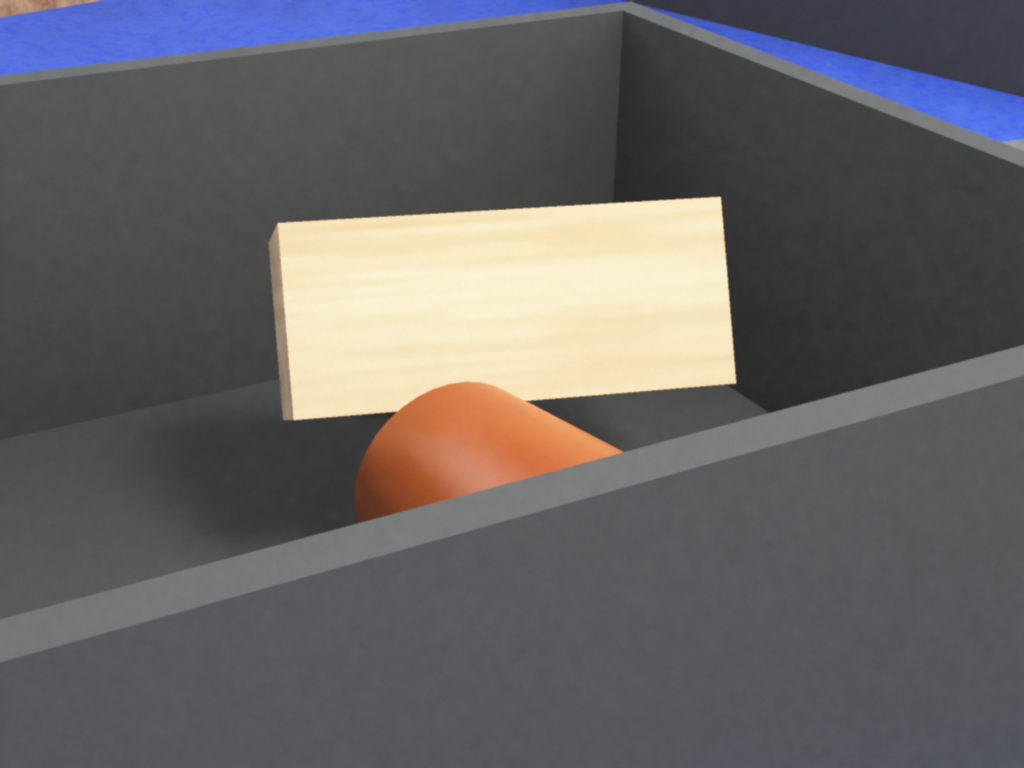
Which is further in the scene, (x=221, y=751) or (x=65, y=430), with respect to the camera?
(x=65, y=430)

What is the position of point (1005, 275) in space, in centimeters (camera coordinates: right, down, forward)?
(13.7, -3.0, 45.7)

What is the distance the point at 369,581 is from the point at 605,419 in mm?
303

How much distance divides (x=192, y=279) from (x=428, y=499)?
191mm

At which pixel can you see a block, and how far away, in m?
(500, 304), 0.441 m

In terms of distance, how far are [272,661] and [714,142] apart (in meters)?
0.346

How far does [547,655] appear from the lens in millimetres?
288

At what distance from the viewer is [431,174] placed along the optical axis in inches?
22.81

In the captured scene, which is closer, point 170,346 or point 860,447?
point 860,447

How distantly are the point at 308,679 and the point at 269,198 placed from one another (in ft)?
1.024

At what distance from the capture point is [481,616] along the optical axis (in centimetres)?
27.7

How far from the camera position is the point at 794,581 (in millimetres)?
315

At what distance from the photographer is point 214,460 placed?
527 millimetres

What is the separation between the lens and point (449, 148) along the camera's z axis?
579 mm

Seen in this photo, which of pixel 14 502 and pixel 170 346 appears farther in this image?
pixel 170 346

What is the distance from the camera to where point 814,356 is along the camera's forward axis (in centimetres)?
53.8

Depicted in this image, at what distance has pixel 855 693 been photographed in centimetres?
33.9

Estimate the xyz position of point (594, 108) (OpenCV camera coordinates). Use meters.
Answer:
(0.030, -0.101, 0.604)
